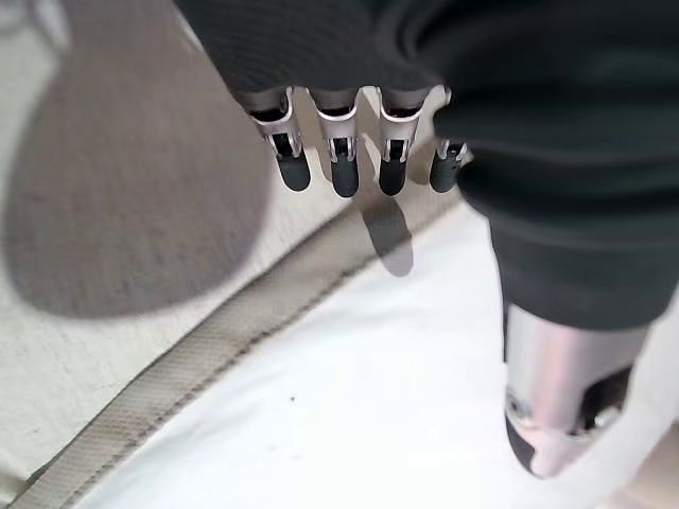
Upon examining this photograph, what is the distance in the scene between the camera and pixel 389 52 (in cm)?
6.8

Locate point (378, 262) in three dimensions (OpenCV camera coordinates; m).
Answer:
(0.021, -0.008, 0.220)

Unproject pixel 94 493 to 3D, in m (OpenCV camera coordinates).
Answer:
(-0.156, 0.136, 0.203)

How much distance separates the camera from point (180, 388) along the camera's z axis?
206 mm

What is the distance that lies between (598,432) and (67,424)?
0.282 meters

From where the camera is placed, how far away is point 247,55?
77 millimetres

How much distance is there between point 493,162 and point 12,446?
31.2 centimetres

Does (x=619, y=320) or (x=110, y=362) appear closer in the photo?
(x=619, y=320)

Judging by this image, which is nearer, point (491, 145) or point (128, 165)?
point (491, 145)

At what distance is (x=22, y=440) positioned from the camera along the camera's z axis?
0.681ft

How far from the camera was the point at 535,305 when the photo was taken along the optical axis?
8.1cm

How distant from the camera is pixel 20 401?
0.657ft

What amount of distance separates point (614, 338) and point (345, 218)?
0.530 feet

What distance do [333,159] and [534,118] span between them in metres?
0.107

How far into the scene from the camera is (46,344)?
0.198 m

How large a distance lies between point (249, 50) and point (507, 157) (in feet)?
0.203

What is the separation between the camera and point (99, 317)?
20.2 centimetres

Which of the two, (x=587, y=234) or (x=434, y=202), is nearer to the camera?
(x=587, y=234)

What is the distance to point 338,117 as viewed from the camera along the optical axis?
0.131 m

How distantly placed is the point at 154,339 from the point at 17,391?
3.31 inches

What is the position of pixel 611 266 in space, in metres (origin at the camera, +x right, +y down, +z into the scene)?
(0.053, -0.001, 0.067)
